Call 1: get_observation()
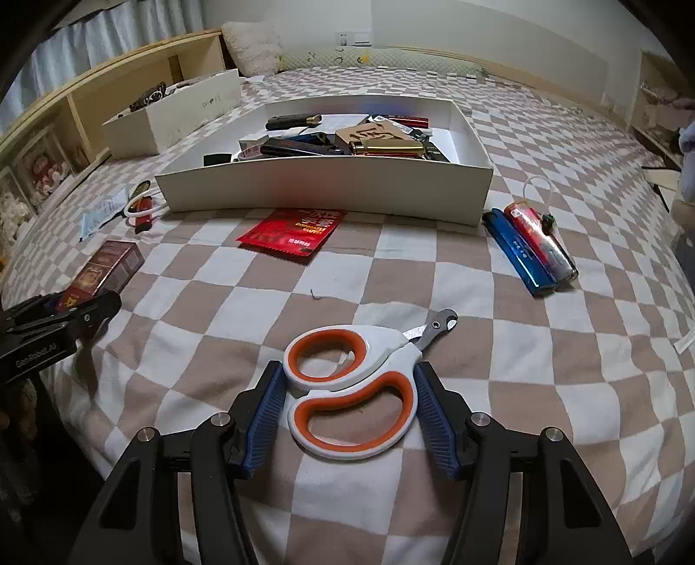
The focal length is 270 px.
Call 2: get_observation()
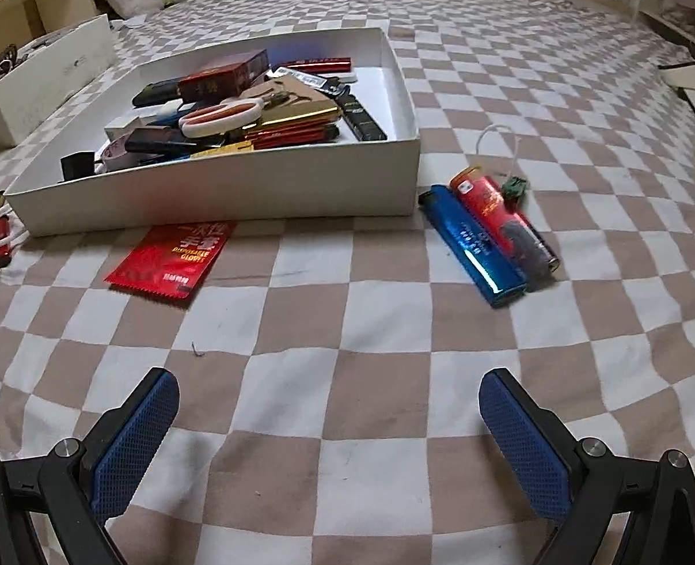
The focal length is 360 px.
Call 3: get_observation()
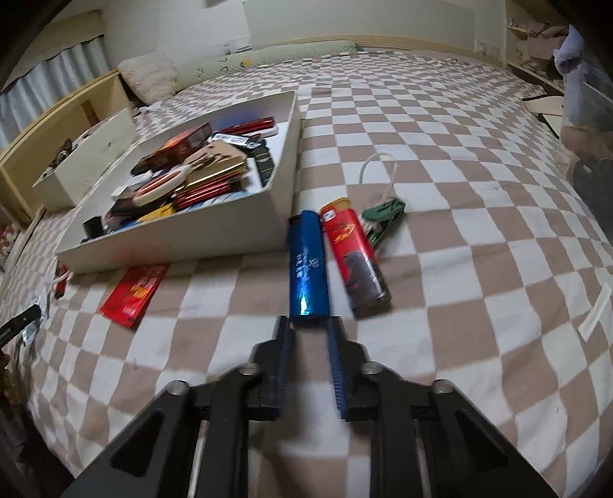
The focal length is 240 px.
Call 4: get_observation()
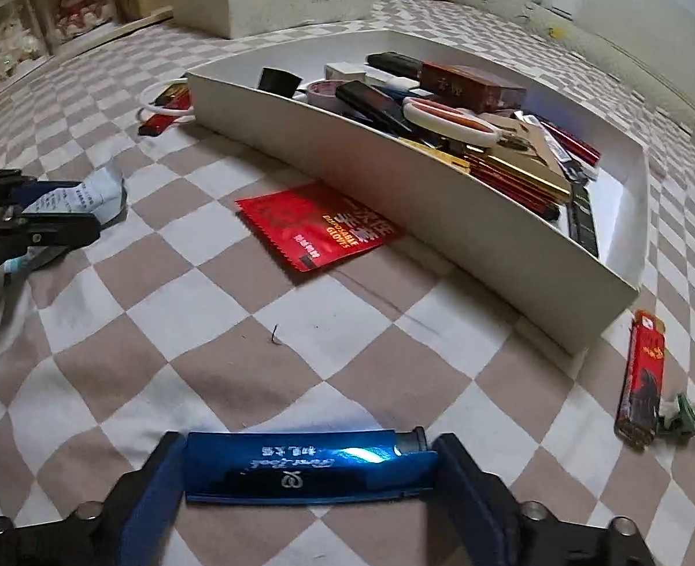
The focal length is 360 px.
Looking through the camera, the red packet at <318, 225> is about 168 millimeters away.
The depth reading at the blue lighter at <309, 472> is 93 millimeters.
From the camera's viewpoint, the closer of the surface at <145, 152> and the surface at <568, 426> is the surface at <568, 426>.
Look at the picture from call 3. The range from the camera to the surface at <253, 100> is 286 millimeters.
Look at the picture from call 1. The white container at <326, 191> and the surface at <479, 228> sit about 120 millimeters from each other.
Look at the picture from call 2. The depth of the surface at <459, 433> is 120 millimeters.
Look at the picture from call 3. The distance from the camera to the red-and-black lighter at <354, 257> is 130 millimeters.
